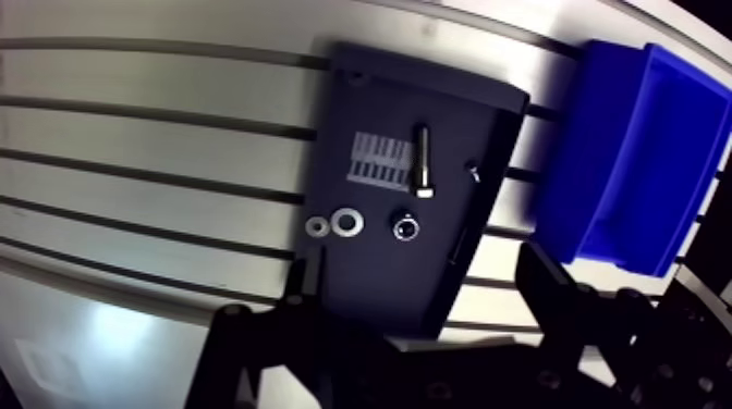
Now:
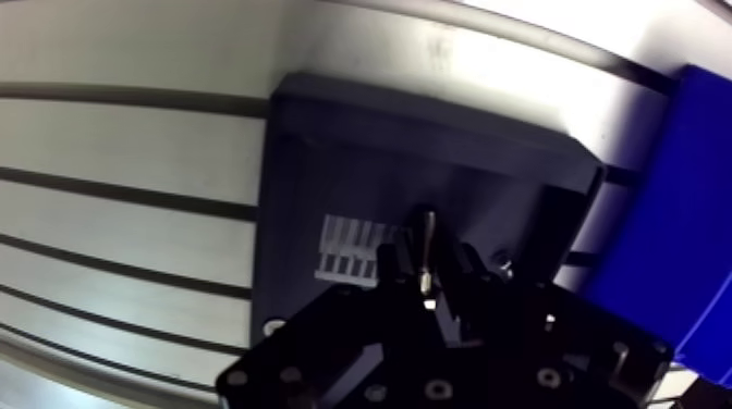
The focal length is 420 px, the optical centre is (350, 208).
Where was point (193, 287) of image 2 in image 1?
[252, 196]
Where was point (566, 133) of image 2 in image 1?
[508, 83]
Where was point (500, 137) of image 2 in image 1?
[463, 75]
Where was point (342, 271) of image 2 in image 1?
[365, 174]
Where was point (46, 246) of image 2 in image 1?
[128, 170]
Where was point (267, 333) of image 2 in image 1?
[308, 230]
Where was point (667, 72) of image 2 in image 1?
[576, 45]
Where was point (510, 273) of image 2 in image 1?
[476, 177]
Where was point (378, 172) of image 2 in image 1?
[391, 103]
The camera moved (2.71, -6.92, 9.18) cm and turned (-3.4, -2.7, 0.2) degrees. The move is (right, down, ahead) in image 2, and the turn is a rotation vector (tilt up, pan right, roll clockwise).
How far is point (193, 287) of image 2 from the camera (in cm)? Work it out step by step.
Match in image 1: (252, 196)
Lens distortion: too large to triangulate
Estimated depth ≈ 21.3 cm
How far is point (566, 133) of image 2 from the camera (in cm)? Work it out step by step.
Match in image 1: (508, 83)
Lens distortion: too large to triangulate
Estimated depth ≈ 16.1 cm
